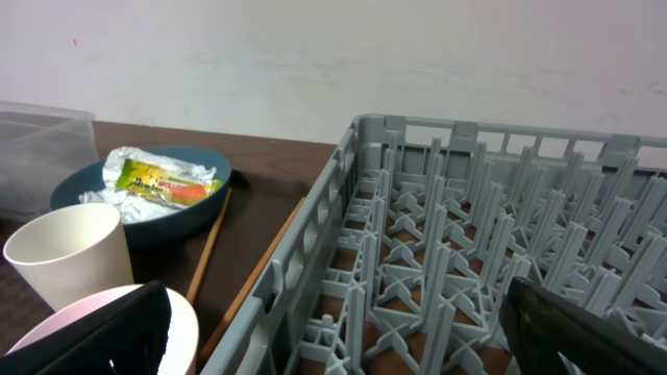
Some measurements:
What forward advance puts the fingertips level with the cup at column 54, row 240? Use inches.
Answer:
about 6.2 inches
What forward advance puts the fingertips level with the dark blue plate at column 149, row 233? Use inches.
Answer:
about 8.7 inches
Can you confirm the cup at column 54, row 240 lies to the right of the end effector? (Y/N)
Answer:
N
Is the dark blue plate sitting left or right of the fingertips?
Answer:
left
